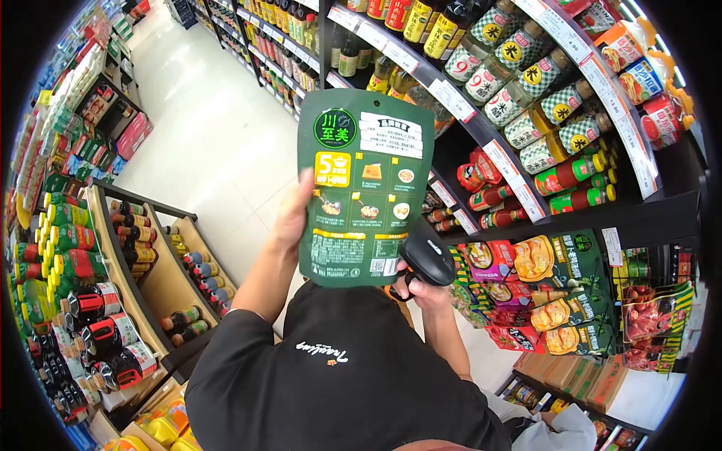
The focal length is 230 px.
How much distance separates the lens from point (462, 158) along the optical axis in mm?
1092

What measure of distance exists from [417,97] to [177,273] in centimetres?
107.4

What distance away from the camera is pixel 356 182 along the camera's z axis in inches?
10.51

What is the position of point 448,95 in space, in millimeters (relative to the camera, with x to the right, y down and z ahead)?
(188, -279, 409)

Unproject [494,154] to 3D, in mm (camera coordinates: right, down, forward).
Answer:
(288, -157, 421)

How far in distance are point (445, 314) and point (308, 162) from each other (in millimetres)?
322

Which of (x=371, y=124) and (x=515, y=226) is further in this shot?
(x=515, y=226)

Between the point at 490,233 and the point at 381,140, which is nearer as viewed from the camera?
the point at 381,140

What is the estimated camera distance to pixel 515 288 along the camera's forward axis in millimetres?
611

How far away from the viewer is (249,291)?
33.3cm

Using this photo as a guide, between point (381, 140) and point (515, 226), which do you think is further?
point (515, 226)

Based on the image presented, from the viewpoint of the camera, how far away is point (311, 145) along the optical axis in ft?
0.83

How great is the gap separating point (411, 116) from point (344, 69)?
0.54 m

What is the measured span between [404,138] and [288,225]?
0.598 ft

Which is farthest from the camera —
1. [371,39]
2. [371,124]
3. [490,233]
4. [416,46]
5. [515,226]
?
[490,233]

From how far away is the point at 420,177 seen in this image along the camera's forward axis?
0.30 metres

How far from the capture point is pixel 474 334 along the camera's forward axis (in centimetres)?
165.6

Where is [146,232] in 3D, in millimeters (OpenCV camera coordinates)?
(-901, 22, 669)

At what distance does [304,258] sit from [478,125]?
431mm

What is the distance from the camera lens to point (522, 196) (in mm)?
419

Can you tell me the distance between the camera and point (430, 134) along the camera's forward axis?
0.966 feet

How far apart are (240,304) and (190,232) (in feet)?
3.62

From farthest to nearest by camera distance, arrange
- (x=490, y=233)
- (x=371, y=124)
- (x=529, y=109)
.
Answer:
(x=490, y=233), (x=529, y=109), (x=371, y=124)
